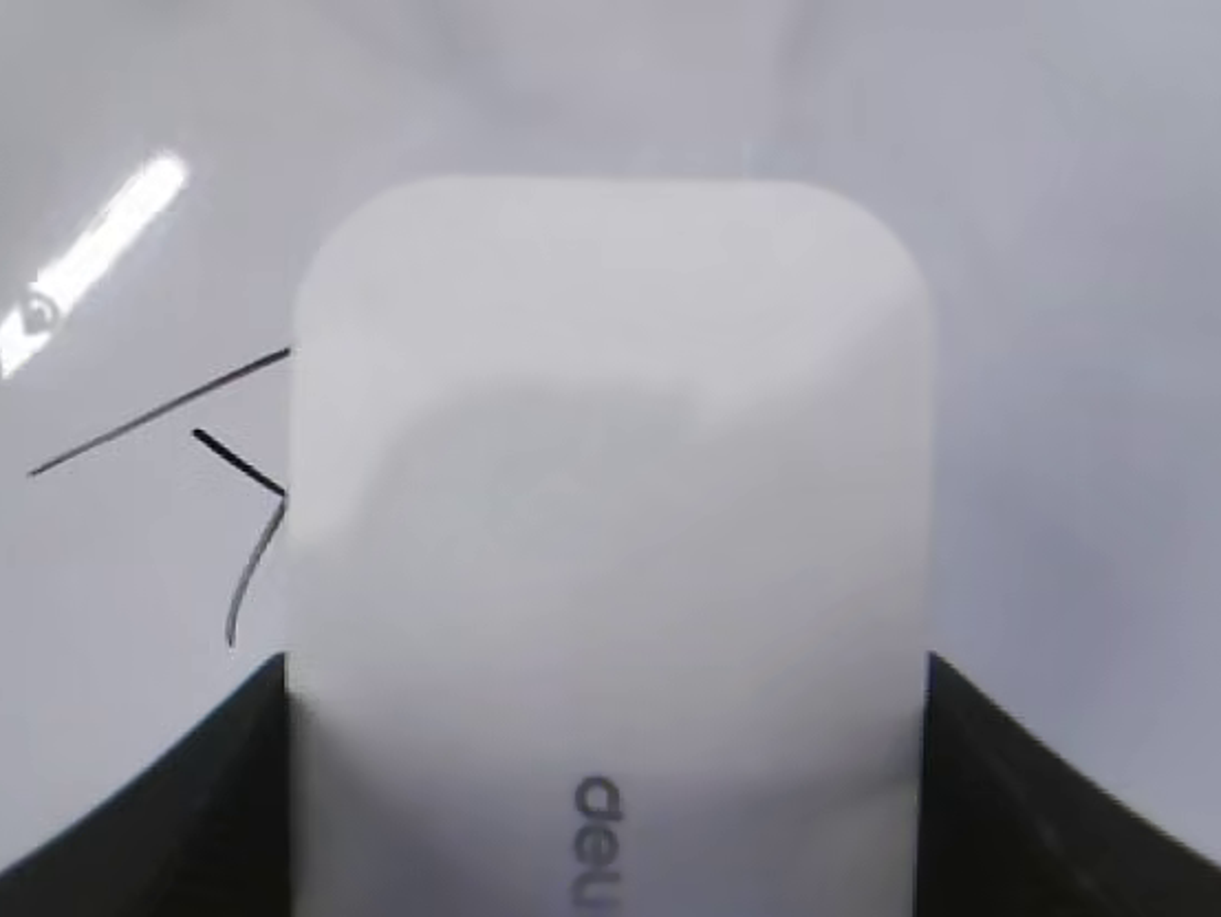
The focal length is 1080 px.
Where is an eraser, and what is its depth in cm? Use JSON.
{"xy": [613, 508], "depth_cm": 10.0}
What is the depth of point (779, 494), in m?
0.100
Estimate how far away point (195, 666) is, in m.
0.246
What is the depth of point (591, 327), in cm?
10.0
